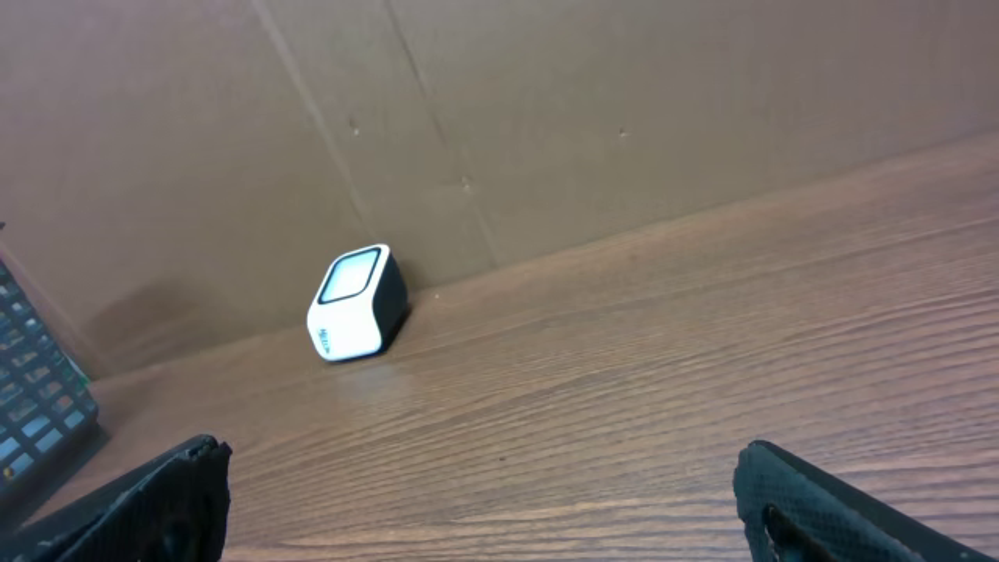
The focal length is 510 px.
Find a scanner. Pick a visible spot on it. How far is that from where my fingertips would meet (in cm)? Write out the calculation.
Where the fingertips would meet: pixel (494, 464), depth ≈ 9.5 cm
Scanner: pixel (358, 302), depth ≈ 55.6 cm
Ahead = object depth − fingertip depth = 55.6 − 9.5 = 46.1 cm
Right of the fingertips ≈ -15.0 cm
Down from the fingertips ≈ -0.9 cm
Distance = √(ahead² + right² + down²) = √(46.1² + (-15.0)² + (-0.9)²) = 48.5 cm
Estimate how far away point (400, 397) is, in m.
0.48
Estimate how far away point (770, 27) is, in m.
0.49
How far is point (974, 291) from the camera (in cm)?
33.3
